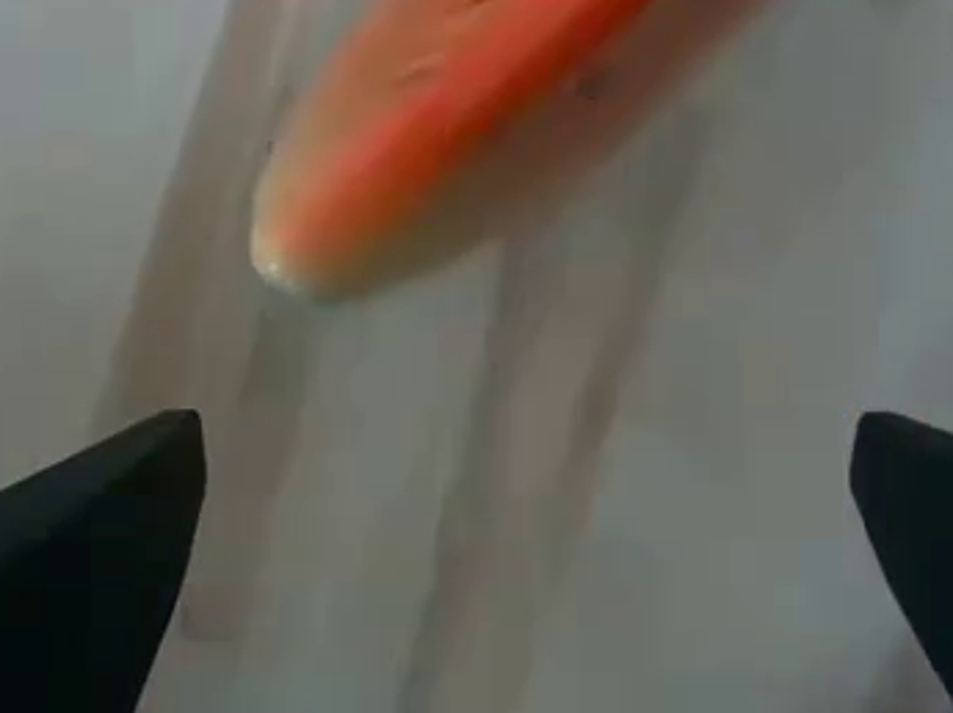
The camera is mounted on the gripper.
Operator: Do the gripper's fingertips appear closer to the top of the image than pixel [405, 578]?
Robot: Yes.
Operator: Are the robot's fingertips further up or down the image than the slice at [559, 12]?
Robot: In the image, the robot's fingertips appear further down.
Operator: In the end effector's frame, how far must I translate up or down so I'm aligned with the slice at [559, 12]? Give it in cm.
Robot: Go 5.1 centimetres up.
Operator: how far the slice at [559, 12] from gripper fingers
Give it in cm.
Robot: About 5.2 centimetres from the slice at [559, 12].
